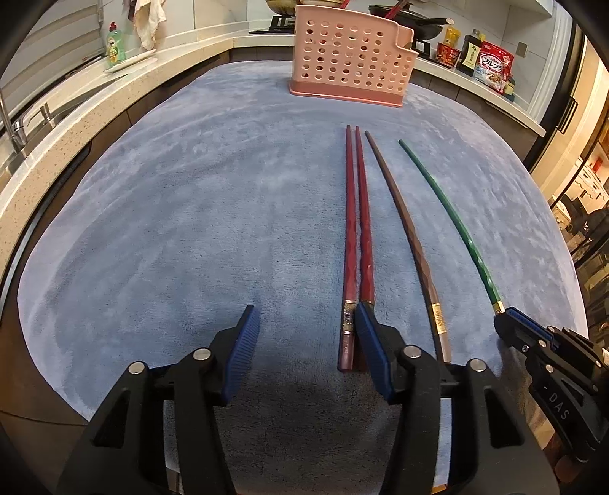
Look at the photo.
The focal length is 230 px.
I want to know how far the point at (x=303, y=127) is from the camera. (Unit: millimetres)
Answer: Depth: 233 mm.
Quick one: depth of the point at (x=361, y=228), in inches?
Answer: Close to 6.4 in.
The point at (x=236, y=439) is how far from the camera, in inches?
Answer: 3.3 in, roughly.
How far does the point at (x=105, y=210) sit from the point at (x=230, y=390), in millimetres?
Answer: Somewhere around 193 mm.
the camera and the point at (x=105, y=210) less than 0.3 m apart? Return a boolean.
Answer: True
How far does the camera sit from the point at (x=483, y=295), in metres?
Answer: Close to 0.141 m.
